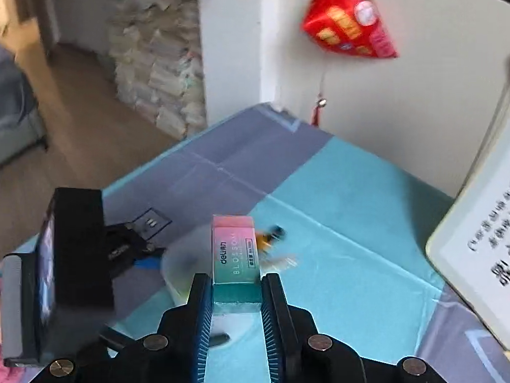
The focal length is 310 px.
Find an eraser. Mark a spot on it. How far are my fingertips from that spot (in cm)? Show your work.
Where the fingertips would meet: at (238, 288), depth ≈ 12.9 cm
Eraser: at (237, 271), depth ≈ 12.7 cm
Ahead = object depth − fingertip depth = 12.7 − 12.9 = -0.2 cm
Right of the fingertips ≈ -0.1 cm
Down from the fingertips ≈ -0.8 cm
Straight-line distance = √(ahead² + right² + down²) = √((-0.2)² + (-0.1)² + (-0.8)²) = 0.8 cm
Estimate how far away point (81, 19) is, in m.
2.310
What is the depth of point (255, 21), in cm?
65.6
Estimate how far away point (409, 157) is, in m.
0.620
